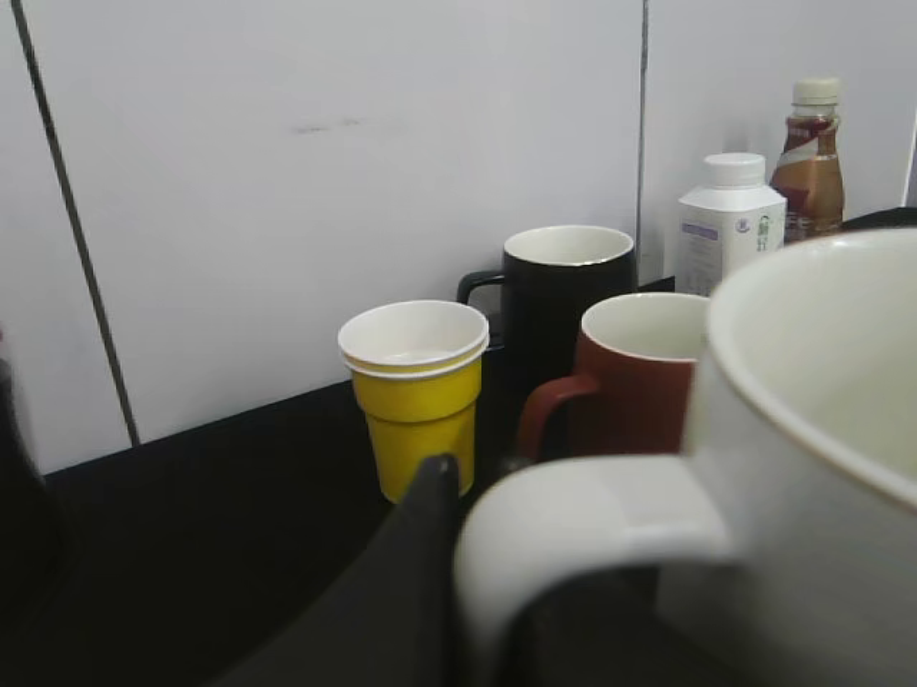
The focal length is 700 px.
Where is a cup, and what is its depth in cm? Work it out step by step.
Pixel: (406, 408)
Opposite edges: (361, 407), (479, 391)
Size in the image = √((479 − 361)² + (407 − 391)²) = 119 px
True size ≈ 5.6 cm
Distance from the camera = focal length × true size / size in the image = 700 × 5.6 / 119 = 32.9 cm
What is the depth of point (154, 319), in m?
0.40
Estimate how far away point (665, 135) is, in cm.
57.7
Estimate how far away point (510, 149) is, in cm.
49.9
